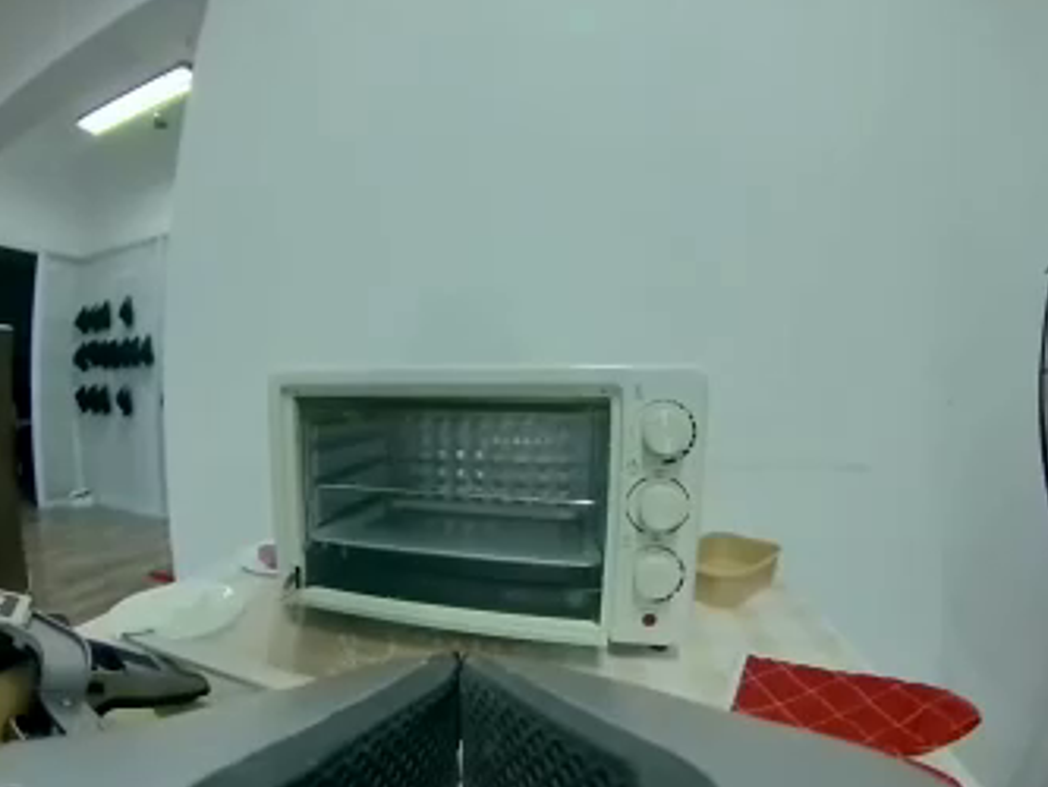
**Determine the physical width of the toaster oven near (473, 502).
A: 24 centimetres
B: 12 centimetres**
A

